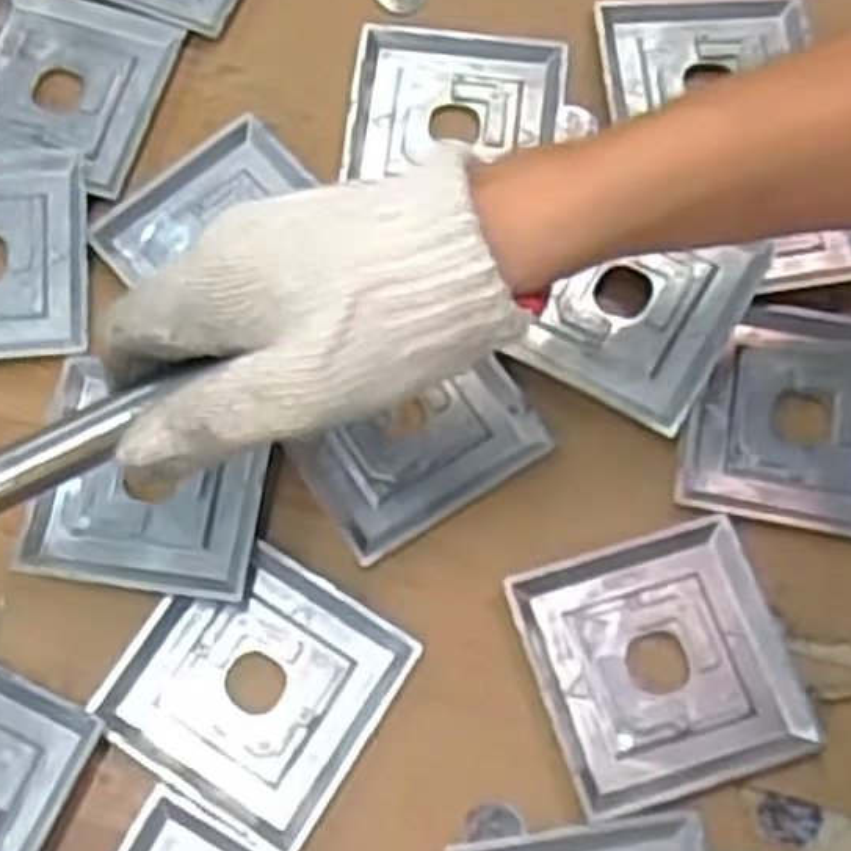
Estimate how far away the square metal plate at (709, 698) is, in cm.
44.0
